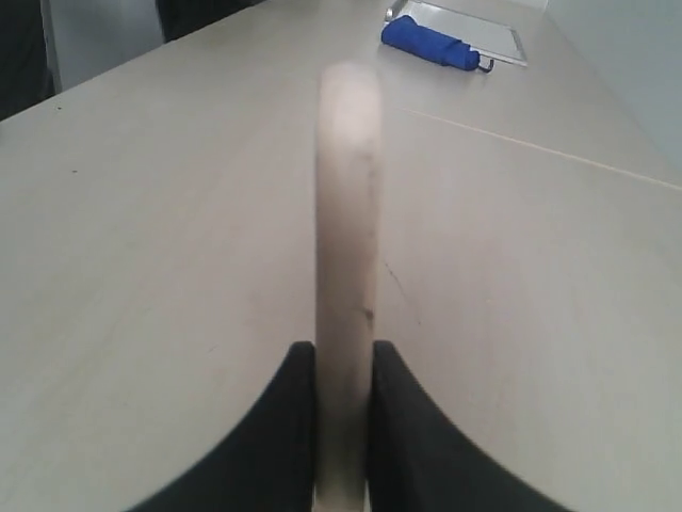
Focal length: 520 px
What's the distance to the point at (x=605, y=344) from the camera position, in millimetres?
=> 377
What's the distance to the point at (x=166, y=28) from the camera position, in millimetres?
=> 1218
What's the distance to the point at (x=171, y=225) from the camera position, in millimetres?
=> 381
